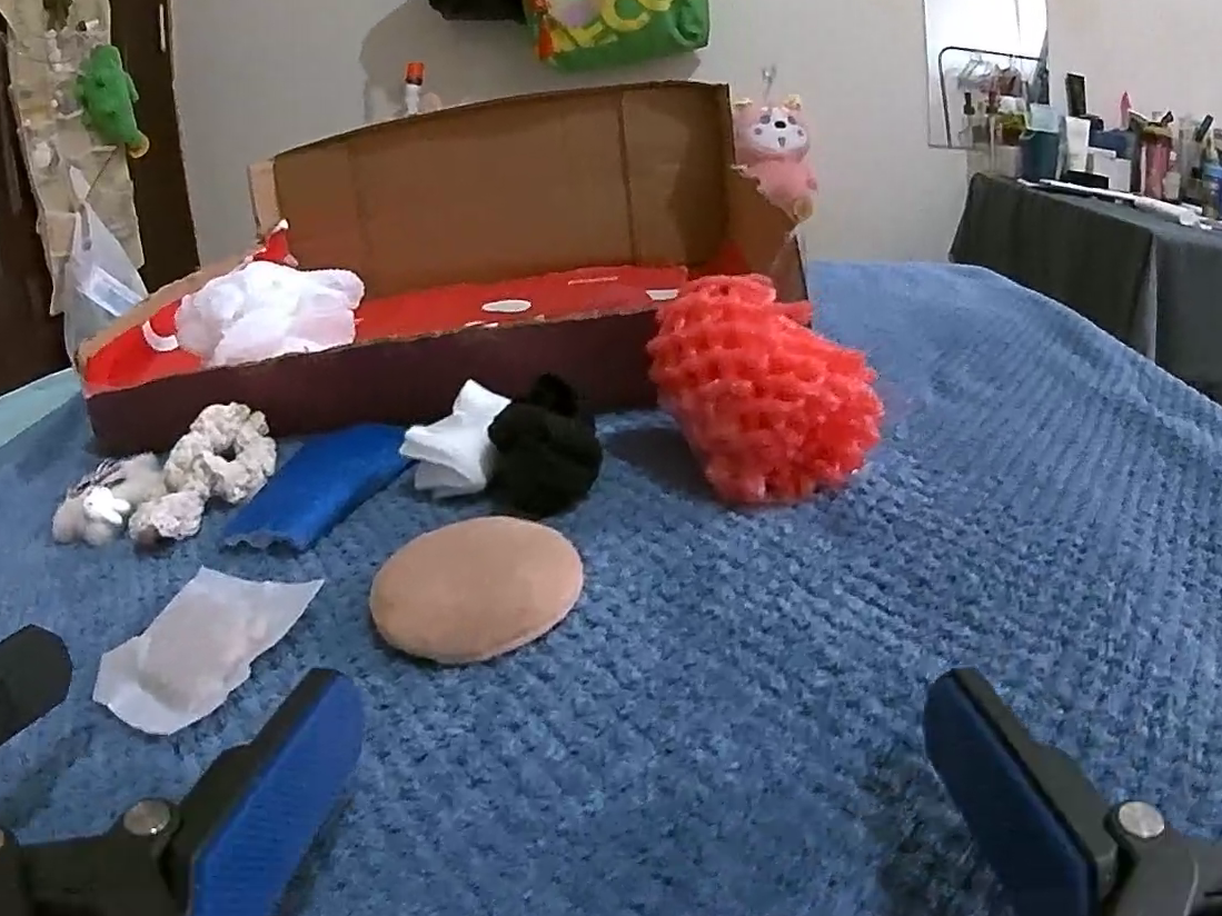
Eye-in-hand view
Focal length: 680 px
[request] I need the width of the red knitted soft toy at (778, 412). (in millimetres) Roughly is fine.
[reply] Approximately 51 millimetres
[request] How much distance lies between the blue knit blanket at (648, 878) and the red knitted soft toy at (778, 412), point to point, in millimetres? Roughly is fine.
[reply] Approximately 123 millimetres
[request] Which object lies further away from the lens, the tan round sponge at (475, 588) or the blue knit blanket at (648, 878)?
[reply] The tan round sponge
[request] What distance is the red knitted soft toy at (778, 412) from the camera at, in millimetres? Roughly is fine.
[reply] Approximately 181 millimetres
